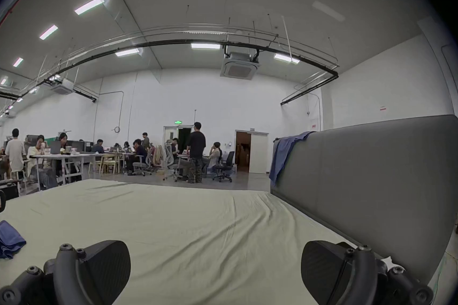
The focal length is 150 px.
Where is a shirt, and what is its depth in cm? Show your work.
Position in the image: (196, 141)
Endpoints: (196, 131), (196, 157)
Apparent size = 157 − 131 = 26 px
True size ≈ 72.3 cm
Depth = focal length × true size ÷ apparent size = 150 × 72.3 ÷ 26 = 417.1 cm
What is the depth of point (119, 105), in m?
6.789
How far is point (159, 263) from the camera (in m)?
0.383
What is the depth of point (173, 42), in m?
3.052
